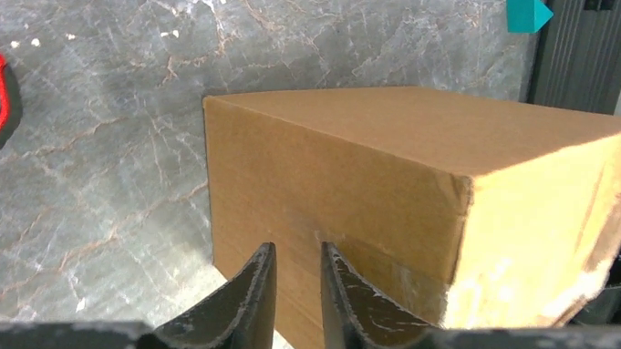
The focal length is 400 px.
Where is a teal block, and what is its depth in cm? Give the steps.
Location: (528, 14)
Edges: (507, 14), (553, 14)
Size in the image = 553 − 507 = 46 px
Real size ≈ 4.2 cm
Depth = focal length × real size / size in the image = 400 × 4.2 / 46 = 36.5 cm
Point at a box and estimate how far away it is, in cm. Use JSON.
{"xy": [469, 193], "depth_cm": 10.1}
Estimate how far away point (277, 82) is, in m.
0.242
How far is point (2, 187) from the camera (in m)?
0.173
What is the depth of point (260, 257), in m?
0.126
